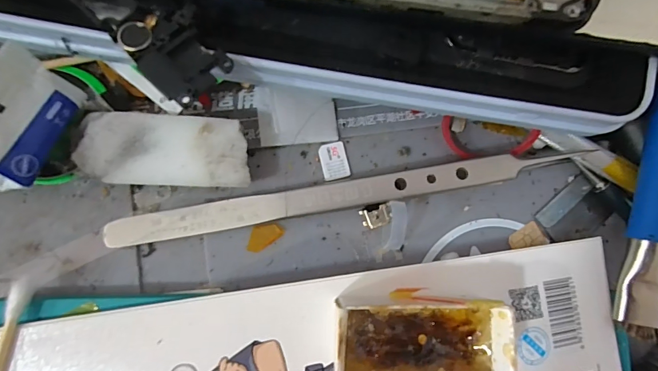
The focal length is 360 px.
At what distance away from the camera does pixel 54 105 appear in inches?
3.78

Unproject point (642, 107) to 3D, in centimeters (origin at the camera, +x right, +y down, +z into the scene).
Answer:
(8.9, -2.2, 9.8)

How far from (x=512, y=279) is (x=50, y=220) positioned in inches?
5.71

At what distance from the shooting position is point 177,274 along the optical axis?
0.114m

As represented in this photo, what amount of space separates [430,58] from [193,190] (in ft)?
0.275

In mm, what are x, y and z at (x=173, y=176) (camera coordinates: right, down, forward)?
(-45, -3, 106)

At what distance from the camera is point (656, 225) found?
0.107m

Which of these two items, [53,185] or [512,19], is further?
[53,185]

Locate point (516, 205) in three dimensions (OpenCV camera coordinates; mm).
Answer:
(68, 7, 125)

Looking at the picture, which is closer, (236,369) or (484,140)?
(236,369)

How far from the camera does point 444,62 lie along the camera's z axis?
10.1 cm

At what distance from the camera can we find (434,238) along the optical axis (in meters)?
0.122

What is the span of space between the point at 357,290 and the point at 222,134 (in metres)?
0.062

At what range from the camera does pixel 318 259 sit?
0.117 metres

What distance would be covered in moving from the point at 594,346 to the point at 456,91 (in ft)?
0.313

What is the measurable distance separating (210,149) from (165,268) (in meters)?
0.041

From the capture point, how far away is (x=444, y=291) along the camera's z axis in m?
0.110

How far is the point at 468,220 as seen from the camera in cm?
12.3

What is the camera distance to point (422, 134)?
0.417ft

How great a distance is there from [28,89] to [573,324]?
0.555 feet

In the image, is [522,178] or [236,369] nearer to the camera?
[236,369]
